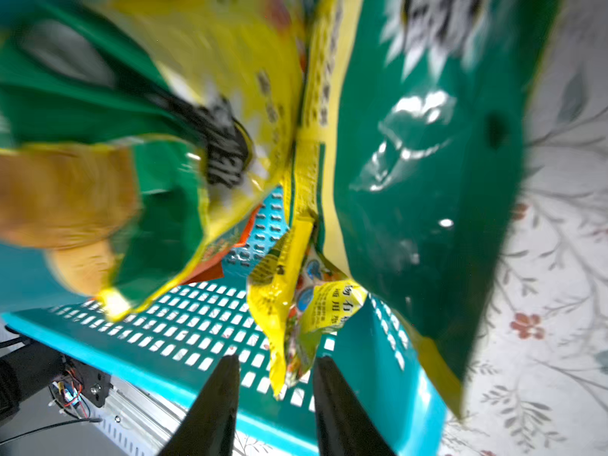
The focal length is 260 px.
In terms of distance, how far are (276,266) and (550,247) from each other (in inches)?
7.10

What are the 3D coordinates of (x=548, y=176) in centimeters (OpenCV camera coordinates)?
(14.9, -3.0, 17.3)

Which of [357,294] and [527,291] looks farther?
[527,291]

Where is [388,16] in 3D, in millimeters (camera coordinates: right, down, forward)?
(21, -49, 66)

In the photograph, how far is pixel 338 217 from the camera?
97mm

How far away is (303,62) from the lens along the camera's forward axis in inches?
4.45

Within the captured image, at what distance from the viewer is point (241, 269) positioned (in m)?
0.246

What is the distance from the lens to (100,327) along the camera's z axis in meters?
0.187

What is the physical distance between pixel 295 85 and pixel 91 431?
537 mm

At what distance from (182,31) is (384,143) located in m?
0.066

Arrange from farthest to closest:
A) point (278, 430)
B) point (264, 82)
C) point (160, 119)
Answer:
point (278, 430)
point (264, 82)
point (160, 119)

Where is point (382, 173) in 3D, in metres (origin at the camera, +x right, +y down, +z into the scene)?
(0.023, -0.015, 0.077)

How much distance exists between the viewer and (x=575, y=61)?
16.1 centimetres

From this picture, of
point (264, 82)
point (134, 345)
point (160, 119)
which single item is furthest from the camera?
point (134, 345)

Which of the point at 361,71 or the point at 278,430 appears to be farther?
the point at 278,430

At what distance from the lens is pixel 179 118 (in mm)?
71

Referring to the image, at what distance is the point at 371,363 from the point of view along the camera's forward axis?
166 millimetres

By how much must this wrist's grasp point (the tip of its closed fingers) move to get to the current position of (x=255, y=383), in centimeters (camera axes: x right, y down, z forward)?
(-2.2, 4.3, 6.6)

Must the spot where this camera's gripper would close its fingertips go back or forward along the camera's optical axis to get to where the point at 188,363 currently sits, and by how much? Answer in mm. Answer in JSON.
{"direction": "forward", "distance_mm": 71}

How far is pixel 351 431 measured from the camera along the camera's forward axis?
0.205 feet

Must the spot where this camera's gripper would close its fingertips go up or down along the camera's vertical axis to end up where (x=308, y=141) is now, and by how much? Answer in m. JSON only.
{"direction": "up", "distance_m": 0.083}

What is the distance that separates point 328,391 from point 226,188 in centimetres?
6.9

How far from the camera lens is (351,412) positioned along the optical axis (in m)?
0.068

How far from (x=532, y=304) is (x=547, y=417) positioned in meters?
0.077

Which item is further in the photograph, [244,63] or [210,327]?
[210,327]

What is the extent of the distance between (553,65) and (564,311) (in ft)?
0.465

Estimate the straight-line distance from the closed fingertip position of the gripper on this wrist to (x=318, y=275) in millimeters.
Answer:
40
